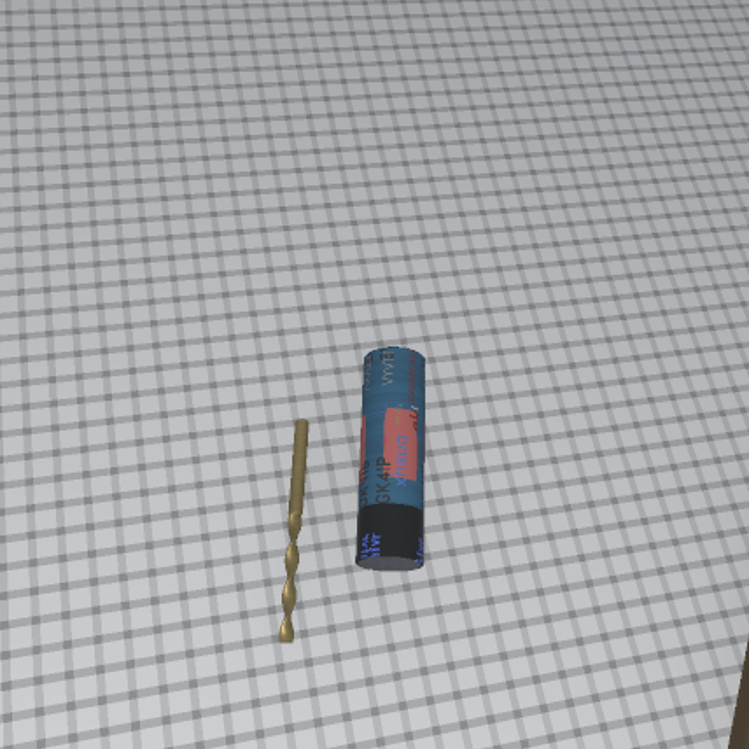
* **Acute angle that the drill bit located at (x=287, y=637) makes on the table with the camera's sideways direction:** 88°
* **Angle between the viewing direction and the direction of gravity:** 27°
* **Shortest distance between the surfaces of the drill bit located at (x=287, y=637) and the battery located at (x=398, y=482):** 2 cm
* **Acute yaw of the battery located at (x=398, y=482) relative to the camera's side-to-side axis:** 88°
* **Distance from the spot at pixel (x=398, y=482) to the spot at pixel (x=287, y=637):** 6 cm
